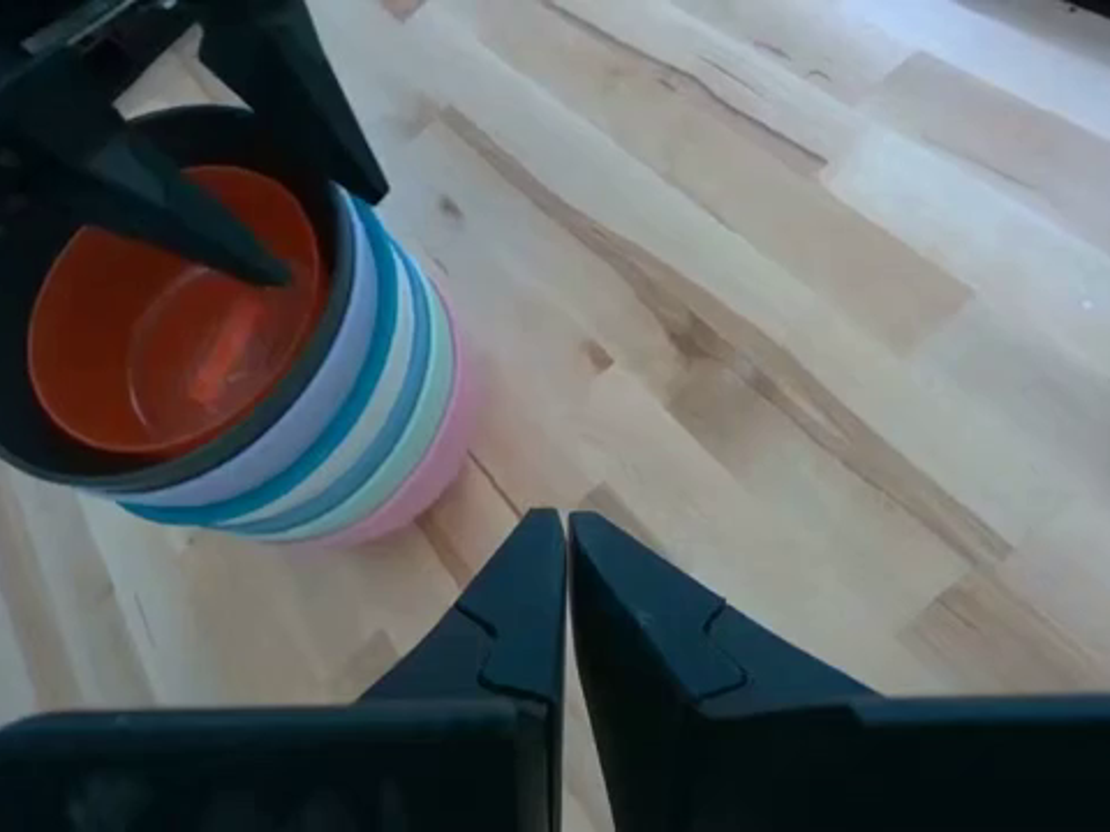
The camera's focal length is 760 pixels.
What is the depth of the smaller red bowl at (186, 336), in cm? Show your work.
Real size ≈ 11.9 cm
Edge pixels: (36, 397), (320, 236)
Size in pixels = sqrt((320 - 36)^2 + (397 - 236)^2) = 326 px
Depth = focal length * real size / size in pixels = 760 * 11.9 / 326 = 27.7 cm
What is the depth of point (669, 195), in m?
0.401
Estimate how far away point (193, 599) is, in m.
0.425
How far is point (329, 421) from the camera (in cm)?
26.2
